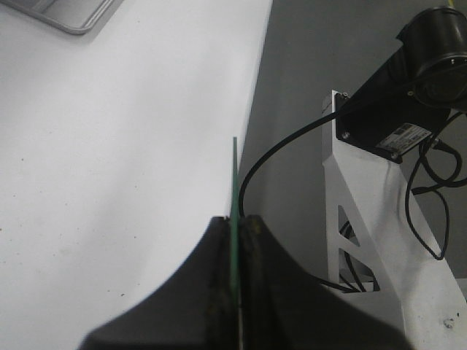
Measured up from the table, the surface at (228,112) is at 0.0 in.
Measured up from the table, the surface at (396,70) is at 3.9 in.
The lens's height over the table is 10.4 in.
